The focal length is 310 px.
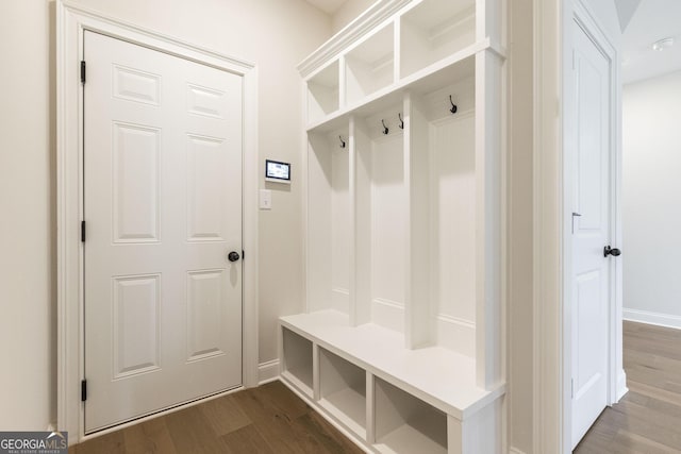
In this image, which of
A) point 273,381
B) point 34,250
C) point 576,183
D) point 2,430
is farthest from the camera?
point 273,381

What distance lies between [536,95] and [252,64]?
174 cm

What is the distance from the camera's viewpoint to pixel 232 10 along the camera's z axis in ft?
6.79

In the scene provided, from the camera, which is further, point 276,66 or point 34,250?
point 276,66

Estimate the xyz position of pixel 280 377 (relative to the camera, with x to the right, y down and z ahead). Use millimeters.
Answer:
(-432, 1086, 2230)

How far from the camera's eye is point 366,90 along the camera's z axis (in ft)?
7.03

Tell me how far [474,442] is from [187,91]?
234cm

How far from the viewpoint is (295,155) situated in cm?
236

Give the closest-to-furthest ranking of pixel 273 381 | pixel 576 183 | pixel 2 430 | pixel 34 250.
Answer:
pixel 2 430
pixel 34 250
pixel 576 183
pixel 273 381

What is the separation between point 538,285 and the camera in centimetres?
131

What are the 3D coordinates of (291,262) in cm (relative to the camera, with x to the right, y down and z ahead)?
(-37, 26, 234)

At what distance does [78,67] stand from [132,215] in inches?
30.7

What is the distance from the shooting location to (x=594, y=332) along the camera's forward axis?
1.73 meters

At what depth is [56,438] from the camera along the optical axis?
1.36 meters

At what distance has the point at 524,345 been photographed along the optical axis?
1360 millimetres

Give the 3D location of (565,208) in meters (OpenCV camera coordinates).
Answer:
(0.94, -0.08, 1.30)

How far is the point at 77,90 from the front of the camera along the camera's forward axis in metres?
1.57

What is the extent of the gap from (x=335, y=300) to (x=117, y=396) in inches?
56.2

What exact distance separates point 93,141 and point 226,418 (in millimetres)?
1677

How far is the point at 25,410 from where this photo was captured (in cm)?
116

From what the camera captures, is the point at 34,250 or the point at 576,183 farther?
the point at 576,183

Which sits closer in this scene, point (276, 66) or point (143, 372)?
point (143, 372)

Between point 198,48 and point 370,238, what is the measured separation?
5.32 ft
